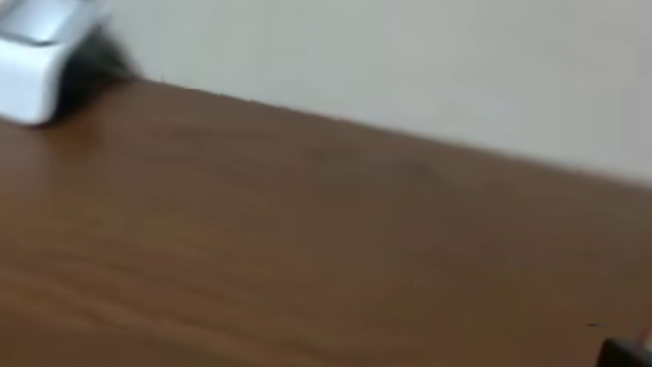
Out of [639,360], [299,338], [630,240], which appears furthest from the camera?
[630,240]

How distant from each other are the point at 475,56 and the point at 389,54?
0.262ft

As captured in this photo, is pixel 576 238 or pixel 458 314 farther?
pixel 576 238

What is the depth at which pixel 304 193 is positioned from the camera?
47.5cm

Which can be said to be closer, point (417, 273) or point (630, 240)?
point (417, 273)

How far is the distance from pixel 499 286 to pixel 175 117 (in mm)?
311

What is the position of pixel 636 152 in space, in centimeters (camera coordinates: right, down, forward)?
(30.7, -3.0, 62.4)

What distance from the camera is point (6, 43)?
45.6 centimetres

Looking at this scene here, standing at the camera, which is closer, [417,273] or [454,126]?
[417,273]

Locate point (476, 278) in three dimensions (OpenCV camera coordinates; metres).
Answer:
(0.103, 0.066, 0.425)

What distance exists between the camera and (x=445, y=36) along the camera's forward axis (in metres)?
0.57

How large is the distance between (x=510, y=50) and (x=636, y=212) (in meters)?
0.18

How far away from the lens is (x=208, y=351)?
12.41 inches

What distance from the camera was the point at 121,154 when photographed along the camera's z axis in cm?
46.7

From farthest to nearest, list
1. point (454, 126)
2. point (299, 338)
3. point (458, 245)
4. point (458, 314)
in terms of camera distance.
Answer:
point (454, 126)
point (458, 245)
point (458, 314)
point (299, 338)

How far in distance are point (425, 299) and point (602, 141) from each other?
1.083 ft

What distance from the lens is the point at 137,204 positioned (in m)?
0.41

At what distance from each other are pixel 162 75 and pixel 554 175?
40.0 centimetres

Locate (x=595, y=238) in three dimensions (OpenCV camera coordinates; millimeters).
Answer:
(219, 45, 511)

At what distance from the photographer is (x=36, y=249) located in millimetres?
353

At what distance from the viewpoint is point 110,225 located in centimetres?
38.8

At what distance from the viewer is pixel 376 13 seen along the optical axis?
0.56 meters

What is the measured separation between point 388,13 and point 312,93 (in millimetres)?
105
